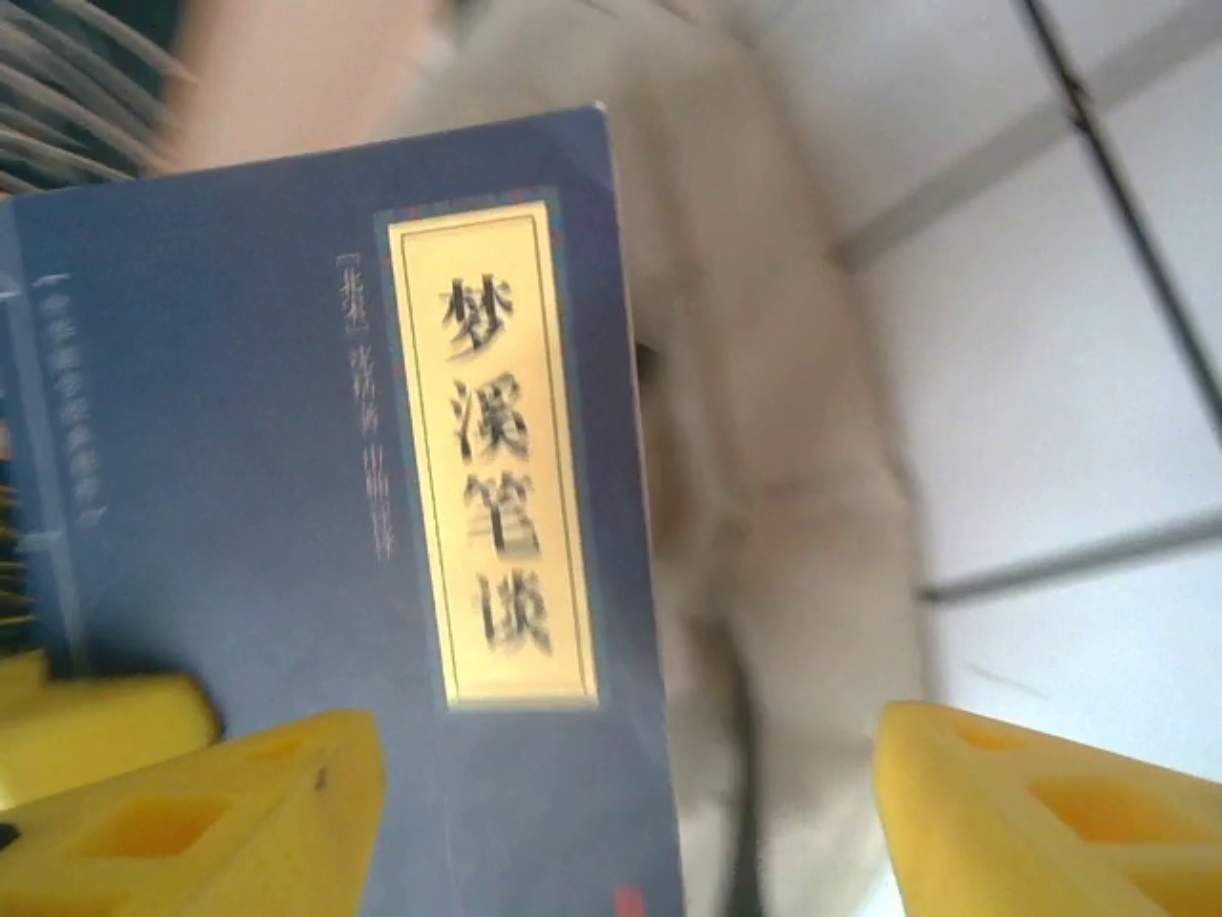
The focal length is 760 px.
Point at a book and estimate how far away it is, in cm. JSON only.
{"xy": [319, 392], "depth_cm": 14.5}
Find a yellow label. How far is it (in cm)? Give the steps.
Pixel: (472, 272)
Opposite edges: (465, 212), (528, 701)
Span in the image = sqrt((528 - 465)^2 + (701 - 212)^2) = 493 px
Real span ≈ 9.2 cm
Depth = focal length * real span / span in the image = 760 * 9.2 / 493 = 14.2 cm
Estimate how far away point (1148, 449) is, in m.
0.161
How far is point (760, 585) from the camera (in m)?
0.241
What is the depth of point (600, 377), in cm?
13.6
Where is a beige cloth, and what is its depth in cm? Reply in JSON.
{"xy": [778, 507], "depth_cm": 23.8}
